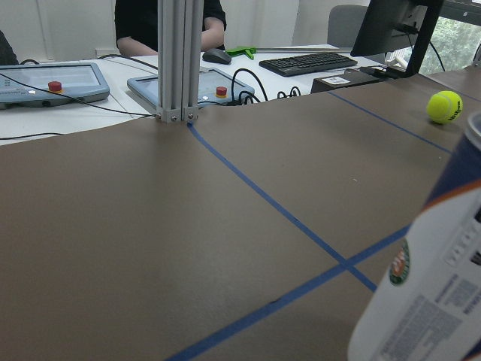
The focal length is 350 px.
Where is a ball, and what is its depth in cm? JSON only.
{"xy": [445, 104], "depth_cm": 71.6}
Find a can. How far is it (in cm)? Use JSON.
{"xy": [422, 315], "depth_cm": 20.0}
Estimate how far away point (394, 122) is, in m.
0.72
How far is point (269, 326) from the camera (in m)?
0.30
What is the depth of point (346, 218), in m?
0.44
